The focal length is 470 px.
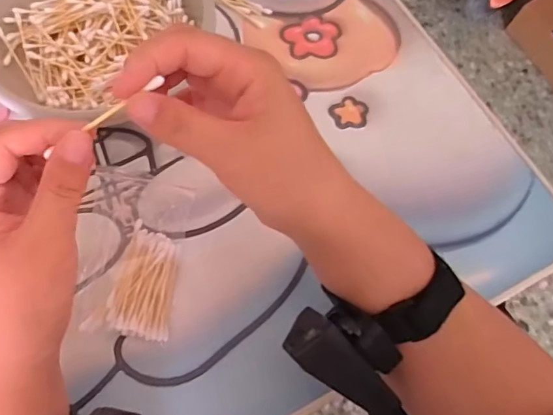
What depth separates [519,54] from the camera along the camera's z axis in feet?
3.412

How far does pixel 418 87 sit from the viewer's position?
0.439 m

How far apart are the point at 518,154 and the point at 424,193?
0.096 m

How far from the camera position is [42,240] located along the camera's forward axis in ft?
0.686

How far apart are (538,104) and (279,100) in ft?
3.134

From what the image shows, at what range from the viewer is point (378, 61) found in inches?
17.69

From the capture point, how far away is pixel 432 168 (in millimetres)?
407

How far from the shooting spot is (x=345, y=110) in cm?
42.3

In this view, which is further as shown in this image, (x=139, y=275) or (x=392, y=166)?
(x=392, y=166)

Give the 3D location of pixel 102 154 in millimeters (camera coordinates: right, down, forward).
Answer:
(-145, -44, 376)

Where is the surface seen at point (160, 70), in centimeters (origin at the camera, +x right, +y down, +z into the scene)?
(-5.6, -6.6, 21.8)

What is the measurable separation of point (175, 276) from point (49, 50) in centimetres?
22.0

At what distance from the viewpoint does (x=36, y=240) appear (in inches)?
8.20

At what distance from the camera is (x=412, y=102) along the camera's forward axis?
1.420ft

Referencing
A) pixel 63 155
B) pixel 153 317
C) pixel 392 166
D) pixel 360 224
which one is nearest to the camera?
pixel 63 155

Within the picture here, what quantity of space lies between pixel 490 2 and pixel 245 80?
100.5 centimetres

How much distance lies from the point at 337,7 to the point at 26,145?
13.80 inches

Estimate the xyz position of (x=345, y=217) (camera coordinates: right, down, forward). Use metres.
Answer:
(0.034, 0.005, 0.251)

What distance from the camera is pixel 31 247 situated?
20.8cm

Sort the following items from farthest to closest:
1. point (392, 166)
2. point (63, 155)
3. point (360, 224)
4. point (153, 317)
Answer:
point (392, 166) > point (153, 317) > point (360, 224) > point (63, 155)

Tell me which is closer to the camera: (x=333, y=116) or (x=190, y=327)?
(x=190, y=327)

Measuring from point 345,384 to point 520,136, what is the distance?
888mm

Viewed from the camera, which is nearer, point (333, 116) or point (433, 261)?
point (433, 261)
